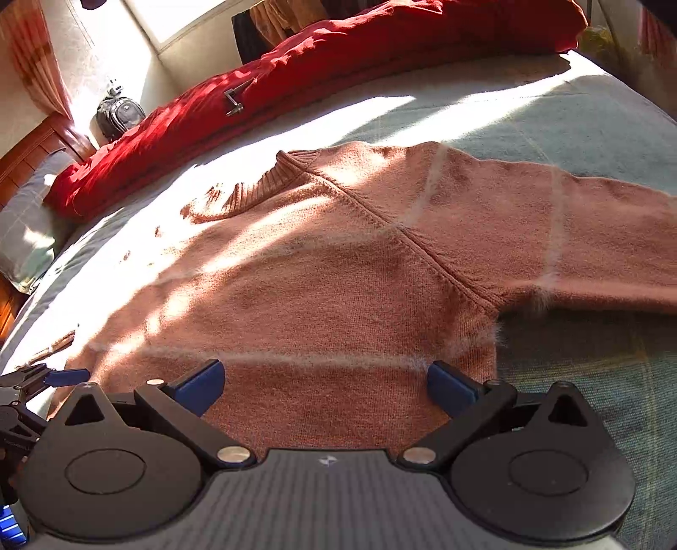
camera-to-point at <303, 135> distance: 16.3 inches.
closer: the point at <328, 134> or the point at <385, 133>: The point at <385, 133>.
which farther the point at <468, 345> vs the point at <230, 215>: The point at <230, 215>.
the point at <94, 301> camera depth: 14.9 inches.
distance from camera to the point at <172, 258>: 13.1 inches.
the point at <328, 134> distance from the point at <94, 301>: 16.2 inches.
